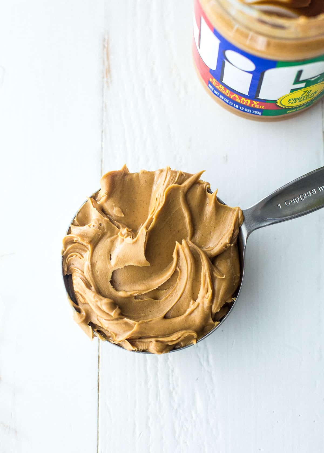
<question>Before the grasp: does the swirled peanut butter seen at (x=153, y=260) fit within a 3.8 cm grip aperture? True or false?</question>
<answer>False</answer>
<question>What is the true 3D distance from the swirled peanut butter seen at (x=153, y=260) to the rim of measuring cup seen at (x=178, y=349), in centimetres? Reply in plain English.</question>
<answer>The 3D distance between the swirled peanut butter seen at (x=153, y=260) and the rim of measuring cup seen at (x=178, y=349) comes to 4.2 cm.</answer>
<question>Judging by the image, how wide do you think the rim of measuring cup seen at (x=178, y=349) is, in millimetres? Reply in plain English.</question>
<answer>For the rim of measuring cup seen at (x=178, y=349), the width is 83 mm.</answer>
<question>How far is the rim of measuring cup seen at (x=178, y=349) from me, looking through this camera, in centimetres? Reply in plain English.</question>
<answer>The depth of the rim of measuring cup seen at (x=178, y=349) is 30.7 cm.</answer>
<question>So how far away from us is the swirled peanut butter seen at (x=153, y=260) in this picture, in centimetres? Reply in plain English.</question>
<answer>Looking through the camera, the swirled peanut butter seen at (x=153, y=260) is about 30.6 cm away.</answer>
